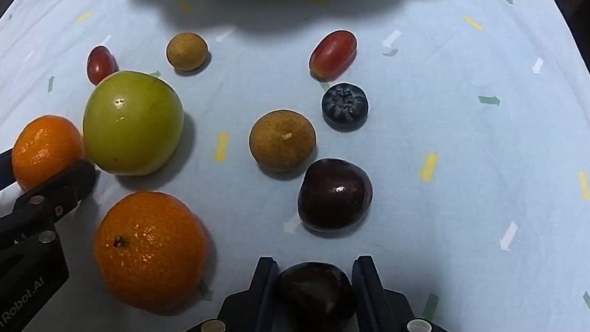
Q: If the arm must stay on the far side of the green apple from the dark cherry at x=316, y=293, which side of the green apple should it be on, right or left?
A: left
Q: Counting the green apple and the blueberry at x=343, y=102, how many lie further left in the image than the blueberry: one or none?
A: one
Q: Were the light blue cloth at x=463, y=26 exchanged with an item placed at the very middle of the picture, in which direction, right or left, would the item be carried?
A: right
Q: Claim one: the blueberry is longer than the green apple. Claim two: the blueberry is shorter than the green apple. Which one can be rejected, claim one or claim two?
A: claim one
